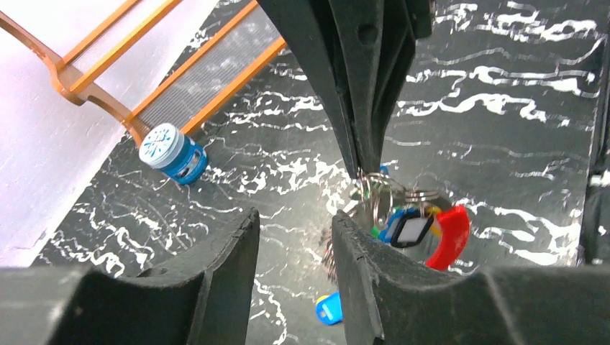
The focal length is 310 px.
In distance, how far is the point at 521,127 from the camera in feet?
0.979

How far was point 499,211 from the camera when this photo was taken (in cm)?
27.1

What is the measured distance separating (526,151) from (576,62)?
0.114 m

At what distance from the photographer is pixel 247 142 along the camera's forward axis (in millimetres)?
452

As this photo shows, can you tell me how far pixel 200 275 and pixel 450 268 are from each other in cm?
25.7

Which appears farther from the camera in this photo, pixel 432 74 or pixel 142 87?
pixel 142 87

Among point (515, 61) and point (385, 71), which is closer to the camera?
point (385, 71)

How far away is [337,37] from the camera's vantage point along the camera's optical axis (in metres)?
0.129

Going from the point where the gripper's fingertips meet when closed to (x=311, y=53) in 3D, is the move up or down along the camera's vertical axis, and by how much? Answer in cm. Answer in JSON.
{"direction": "up", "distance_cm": 7.0}

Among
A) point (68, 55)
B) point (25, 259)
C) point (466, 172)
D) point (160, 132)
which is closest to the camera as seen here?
point (466, 172)

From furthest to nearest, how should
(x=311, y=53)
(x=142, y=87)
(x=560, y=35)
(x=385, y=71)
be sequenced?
(x=142, y=87) → (x=560, y=35) → (x=385, y=71) → (x=311, y=53)

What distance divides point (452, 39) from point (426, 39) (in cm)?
3.2

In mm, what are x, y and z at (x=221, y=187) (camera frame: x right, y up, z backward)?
(-108, -16, -430)

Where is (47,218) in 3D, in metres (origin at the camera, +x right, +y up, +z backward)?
(-0.459, -0.079, -0.558)

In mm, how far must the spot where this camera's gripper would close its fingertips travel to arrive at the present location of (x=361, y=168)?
44

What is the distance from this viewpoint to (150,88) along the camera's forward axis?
65.3cm

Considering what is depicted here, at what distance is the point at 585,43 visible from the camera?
0.313 meters

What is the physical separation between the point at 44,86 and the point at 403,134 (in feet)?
1.905

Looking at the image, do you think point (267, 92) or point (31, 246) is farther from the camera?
point (31, 246)

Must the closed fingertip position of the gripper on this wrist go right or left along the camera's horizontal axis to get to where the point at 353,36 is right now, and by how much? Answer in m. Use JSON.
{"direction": "right", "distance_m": 0.024}

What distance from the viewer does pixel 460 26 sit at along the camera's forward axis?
1.285 ft

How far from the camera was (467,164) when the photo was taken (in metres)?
0.304

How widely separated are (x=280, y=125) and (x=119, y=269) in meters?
0.305

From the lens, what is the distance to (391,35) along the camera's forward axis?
151mm

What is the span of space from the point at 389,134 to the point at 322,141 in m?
0.083

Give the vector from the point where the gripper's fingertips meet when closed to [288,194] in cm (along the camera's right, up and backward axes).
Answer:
(-1.0, -0.5, -22.7)

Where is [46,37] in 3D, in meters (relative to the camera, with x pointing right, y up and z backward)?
(-0.398, 0.217, -0.484)
